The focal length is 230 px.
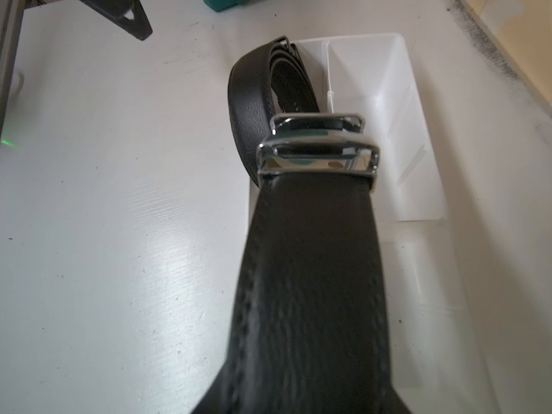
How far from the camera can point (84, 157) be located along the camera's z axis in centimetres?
32.8

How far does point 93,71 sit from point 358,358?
49.2cm

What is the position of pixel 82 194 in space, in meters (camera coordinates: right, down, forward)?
(-0.238, -0.014, 0.311)

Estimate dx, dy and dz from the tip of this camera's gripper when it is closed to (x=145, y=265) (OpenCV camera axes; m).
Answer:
(-0.152, 0.010, 0.177)

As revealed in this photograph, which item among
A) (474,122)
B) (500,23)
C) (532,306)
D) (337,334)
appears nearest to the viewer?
(337,334)

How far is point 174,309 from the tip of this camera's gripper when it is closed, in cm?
20.1

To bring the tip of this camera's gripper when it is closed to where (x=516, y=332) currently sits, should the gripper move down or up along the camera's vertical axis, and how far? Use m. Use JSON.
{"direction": "down", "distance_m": 0.061}

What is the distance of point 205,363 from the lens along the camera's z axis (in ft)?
0.765

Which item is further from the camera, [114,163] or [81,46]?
[81,46]

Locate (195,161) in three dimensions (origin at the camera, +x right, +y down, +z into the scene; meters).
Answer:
(-0.100, -0.054, 0.304)

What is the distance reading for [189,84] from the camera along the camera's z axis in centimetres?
34.6

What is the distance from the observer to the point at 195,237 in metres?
0.274

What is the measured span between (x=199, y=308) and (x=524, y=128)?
0.425 meters

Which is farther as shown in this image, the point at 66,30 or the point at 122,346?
the point at 66,30

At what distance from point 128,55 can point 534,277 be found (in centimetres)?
58.7

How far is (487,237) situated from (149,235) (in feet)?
1.221

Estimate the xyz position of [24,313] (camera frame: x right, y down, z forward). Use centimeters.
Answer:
(-26.6, 10.5, 27.5)

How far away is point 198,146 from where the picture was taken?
31.1 cm

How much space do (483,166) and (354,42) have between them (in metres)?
0.200

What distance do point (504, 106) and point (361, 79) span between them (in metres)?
0.186

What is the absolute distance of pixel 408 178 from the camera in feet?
0.772

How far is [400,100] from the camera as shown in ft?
0.814

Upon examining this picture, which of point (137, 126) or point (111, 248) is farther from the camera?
point (137, 126)

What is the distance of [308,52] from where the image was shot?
0.256m

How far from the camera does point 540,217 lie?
0.734 feet

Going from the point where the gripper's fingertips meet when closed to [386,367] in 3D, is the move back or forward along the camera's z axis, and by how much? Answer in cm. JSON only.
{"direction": "back", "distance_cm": 4.6}

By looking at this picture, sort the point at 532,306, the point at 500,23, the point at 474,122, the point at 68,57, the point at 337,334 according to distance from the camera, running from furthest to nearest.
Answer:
1. the point at 68,57
2. the point at 500,23
3. the point at 474,122
4. the point at 532,306
5. the point at 337,334
